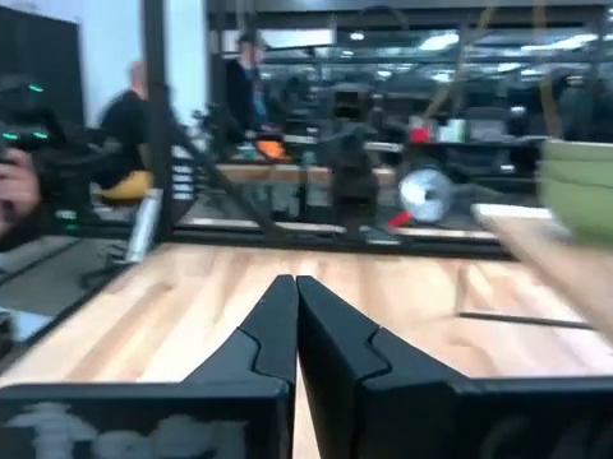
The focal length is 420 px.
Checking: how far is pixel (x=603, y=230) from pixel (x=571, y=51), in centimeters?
About 337.1 centimeters apart.
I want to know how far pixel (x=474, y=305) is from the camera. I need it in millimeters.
That's 591 millimeters.
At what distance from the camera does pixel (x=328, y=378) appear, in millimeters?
Estimated at 75 millimeters.
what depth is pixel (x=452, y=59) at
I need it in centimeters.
Pixel (x=452, y=59) sits about 314.1 centimeters away.
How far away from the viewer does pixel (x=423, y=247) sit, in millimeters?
Roughly 772 millimeters from the viewpoint.
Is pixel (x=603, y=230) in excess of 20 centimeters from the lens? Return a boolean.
true
